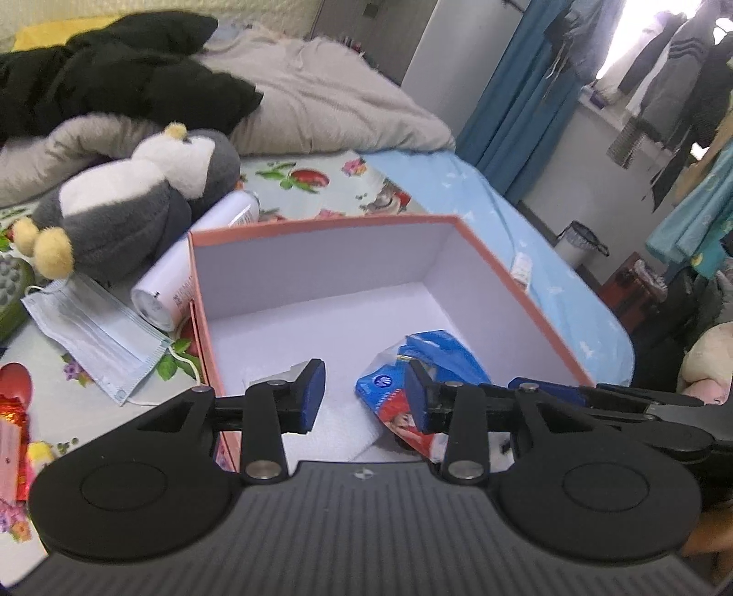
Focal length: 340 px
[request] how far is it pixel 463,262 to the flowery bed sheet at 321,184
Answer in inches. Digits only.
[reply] 12.0
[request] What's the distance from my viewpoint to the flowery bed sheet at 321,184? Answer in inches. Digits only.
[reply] 22.8
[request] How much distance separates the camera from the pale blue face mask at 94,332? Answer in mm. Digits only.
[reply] 267
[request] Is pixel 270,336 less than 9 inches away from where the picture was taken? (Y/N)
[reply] N
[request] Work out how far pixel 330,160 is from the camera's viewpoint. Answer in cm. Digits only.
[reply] 64.3
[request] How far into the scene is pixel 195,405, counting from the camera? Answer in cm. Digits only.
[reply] 8.0
